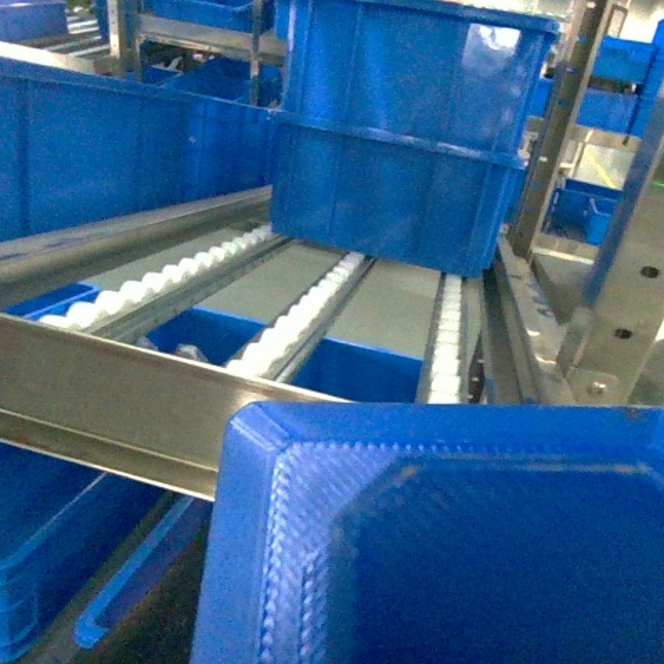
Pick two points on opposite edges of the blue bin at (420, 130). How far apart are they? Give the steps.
True span ≈ 31.5 cm
Opposite edges: (284, 103), (517, 149)
Span in the image = √((517 − 284)² + (149 − 103)²) = 237 px
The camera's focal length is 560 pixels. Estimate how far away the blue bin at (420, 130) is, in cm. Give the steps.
Distance = focal length × true span ÷ span in the image = 560 × 31.5 ÷ 237 = 74.4 cm
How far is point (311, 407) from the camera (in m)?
0.074
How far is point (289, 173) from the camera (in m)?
0.788
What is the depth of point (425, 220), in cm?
76.9
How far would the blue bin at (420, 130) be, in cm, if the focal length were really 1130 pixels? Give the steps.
Distance = focal length × true span ÷ span in the image = 1130 × 31.5 ÷ 237 = 150.2 cm
